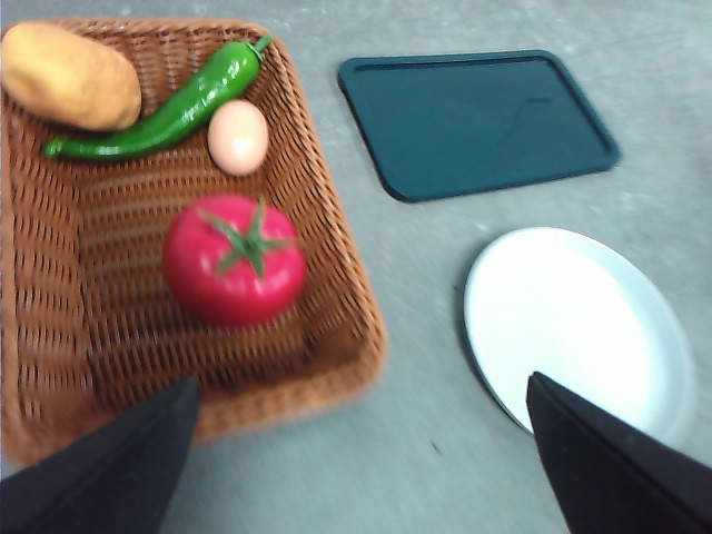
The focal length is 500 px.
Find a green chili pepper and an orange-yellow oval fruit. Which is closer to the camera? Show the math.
Green chili pepper: pixel (167, 111), depth ≈ 36.3 cm
Orange-yellow oval fruit: pixel (69, 78), depth ≈ 29.6 cm
Depths: 29.6 < 36.3
Closer: orange-yellow oval fruit
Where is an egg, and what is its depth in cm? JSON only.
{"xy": [238, 137], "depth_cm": 35.5}
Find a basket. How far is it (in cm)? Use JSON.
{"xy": [67, 323], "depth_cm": 29.5}
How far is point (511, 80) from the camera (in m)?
0.537
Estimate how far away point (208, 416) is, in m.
0.253
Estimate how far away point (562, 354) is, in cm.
39.4
